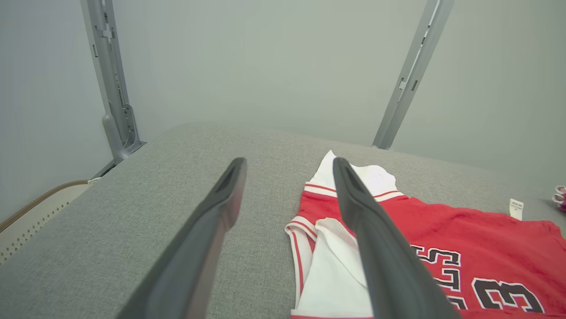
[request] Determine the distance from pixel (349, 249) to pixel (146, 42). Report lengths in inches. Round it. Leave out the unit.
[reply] 34
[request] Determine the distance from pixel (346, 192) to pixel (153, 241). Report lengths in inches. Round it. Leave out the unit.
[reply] 10
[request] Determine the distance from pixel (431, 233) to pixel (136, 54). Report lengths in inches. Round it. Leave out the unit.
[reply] 38
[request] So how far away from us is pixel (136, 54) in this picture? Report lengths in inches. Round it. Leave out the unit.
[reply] 29
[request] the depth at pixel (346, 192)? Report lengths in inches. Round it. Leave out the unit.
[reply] 3
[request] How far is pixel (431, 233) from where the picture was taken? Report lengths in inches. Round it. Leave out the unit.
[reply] 11
